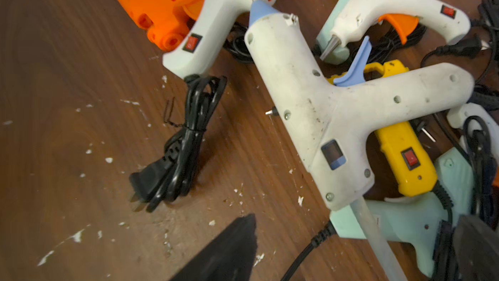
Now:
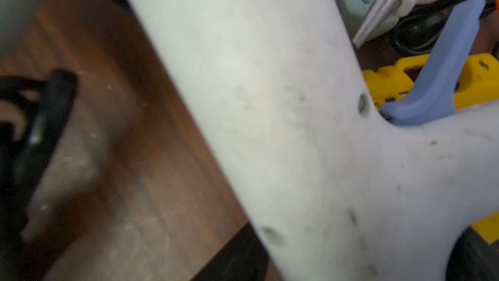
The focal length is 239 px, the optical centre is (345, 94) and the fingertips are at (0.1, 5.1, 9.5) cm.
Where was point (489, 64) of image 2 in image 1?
[395, 63]
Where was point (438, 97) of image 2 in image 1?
[352, 74]
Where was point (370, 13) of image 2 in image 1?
[327, 47]
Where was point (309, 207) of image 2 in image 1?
[296, 97]
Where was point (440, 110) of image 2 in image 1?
[356, 81]
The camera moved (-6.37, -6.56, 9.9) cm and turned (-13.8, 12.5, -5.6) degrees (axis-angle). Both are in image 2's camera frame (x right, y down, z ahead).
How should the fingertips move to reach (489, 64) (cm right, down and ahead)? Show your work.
Match in image 1: (395, 63)
Lens distortion: small
Without the rotation = (395, 63) rotated by (13.8, -12.5, 5.6) degrees = (349, 5)
Shift in x = 349 − 489 = -140 px
Pixels from centre = 349 − 345 = 4 px
Depth = (focal length × move right − pixels from centre × move ahead) / shift = (239 × (-6.37) − 4 × 9.9) / (-140) = (-1522.43 − 39.6) / (-140) = -1562.03 / (-140) = 11.2 cm
Right of the camera = (x − centre x) × depth / focal length = (489 − 345) × 11.2 / 239 = 6.7 cm
Down from the camera = (y − centre y) × depth / focal length = (64 − 94) × 11.2 / 239 = -1.4 cm
Offset = (right, down, depth) − fingertips = (6.7, -1.4, 11.2) − (0.1, 5.1, 9.5) = (6.6, -6.5, 1.7) cm
Would the fingertips close on that exact spot? no
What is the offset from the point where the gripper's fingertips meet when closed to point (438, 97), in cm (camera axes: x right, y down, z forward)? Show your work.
Match in image 1: (352, 74)
Lens distortion: small
Without the rotation = (352, 74) rotated by (13.8, -12.5, 5.6) degrees = (303, 11)
Shift in x = 303 − 438 = -135 px
Pixels from centre = 303 − 345 = -42 px
Depth = (focal length × move right − pixels from centre × move ahead) / shift = (239 × (-6.37) − (-42) × 9.9) / (-135) = (-1522.43 − (-415.8)) / (-135) = -1106.63 / (-135) = 8.2 cm
Right of the camera = (x − centre x) × depth / focal length = (438 − 345) × 8.2 / 239 = 3.2 cm
Down from the camera = (y − centre y) × depth / focal length = (97 − 94) × 8.2 / 239 = 0.1 cm
Offset = (right, down, depth) − fingertips = (3.2, 0.1, 8.2) − (0.1, 5.1, 9.5) = (3.1, -5.0, -1.3) cm
Would the fingertips close on that exact spot? no
